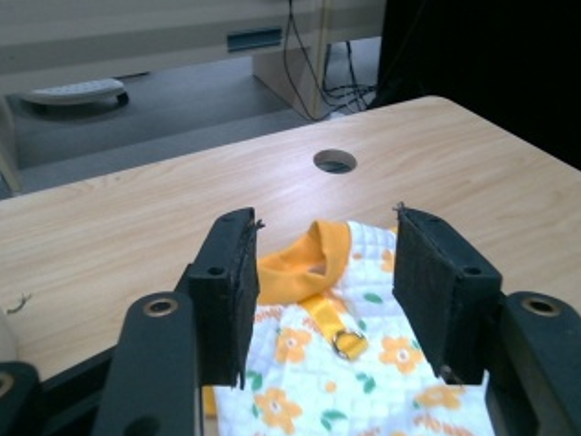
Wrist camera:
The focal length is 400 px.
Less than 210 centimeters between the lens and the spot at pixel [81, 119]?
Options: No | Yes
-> Yes
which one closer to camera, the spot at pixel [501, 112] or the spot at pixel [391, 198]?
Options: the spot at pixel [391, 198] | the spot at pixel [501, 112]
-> the spot at pixel [391, 198]
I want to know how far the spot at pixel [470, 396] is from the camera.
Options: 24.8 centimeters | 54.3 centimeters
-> 24.8 centimeters
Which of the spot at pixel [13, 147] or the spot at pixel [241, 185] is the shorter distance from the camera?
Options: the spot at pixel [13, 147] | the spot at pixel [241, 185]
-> the spot at pixel [241, 185]
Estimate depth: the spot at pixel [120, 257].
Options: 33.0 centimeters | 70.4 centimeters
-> 33.0 centimeters
